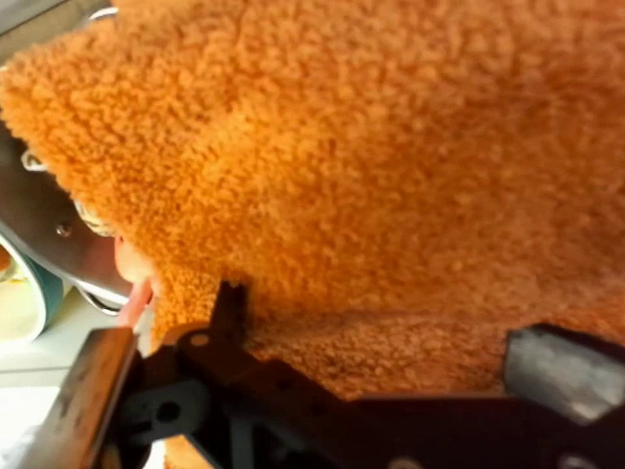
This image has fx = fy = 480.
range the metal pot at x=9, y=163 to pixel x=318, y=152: 17.1 centimeters
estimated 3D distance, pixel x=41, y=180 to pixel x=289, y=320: 16.1 centimeters
